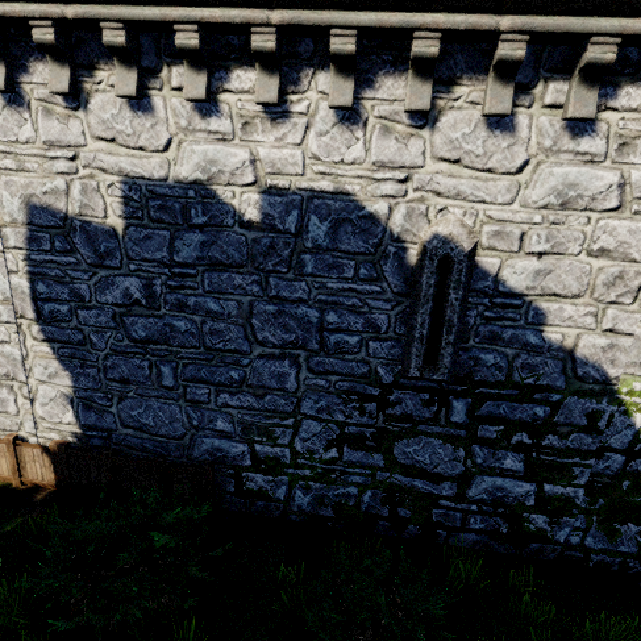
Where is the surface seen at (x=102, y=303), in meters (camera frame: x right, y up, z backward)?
(-3.70, 0.30, -7.14)

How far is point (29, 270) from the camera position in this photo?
7.12m

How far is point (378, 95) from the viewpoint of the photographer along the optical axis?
18.1 feet

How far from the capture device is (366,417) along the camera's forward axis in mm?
7188

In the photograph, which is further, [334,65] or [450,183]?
[450,183]

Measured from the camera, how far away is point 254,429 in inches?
298

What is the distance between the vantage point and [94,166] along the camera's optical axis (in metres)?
6.37

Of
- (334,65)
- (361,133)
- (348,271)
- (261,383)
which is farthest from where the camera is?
(261,383)

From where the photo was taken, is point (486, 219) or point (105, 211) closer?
point (486, 219)

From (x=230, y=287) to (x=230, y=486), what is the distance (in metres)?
3.92

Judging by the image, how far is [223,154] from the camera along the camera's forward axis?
605 centimetres

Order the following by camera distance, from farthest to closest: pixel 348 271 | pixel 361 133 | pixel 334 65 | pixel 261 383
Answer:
pixel 261 383, pixel 348 271, pixel 361 133, pixel 334 65

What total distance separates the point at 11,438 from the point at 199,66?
24.7 ft

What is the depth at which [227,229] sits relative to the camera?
6.42m

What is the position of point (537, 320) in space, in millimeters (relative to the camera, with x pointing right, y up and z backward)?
(3225, 7, -6251)

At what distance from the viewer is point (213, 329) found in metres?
7.02

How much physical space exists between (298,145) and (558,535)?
308 inches

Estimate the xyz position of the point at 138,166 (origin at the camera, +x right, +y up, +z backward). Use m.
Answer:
(-2.73, 2.32, -6.28)

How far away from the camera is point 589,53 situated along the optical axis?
477 centimetres

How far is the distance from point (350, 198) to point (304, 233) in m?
0.86

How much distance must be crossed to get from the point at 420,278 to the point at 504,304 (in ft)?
4.33

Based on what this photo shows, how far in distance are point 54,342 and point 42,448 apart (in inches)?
87.8

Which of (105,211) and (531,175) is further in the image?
(105,211)
